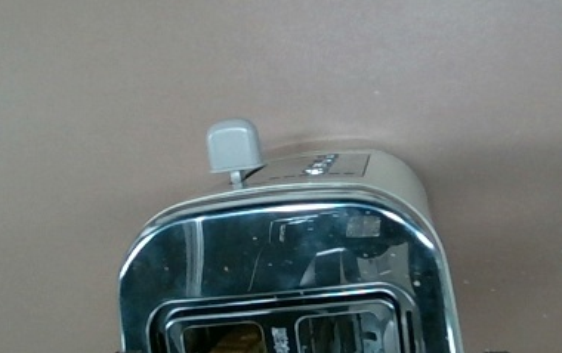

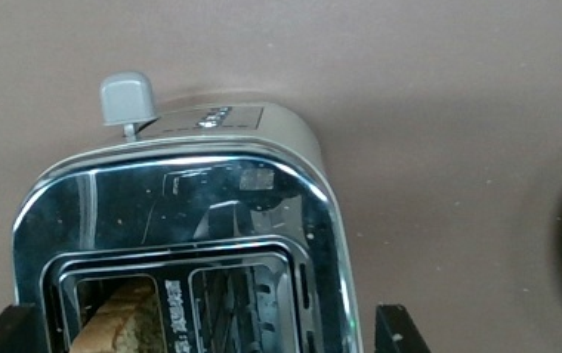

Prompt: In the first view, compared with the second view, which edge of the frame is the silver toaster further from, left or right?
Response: Left.

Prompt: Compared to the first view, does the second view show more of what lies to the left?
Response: No.

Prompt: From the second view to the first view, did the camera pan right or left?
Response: Left.

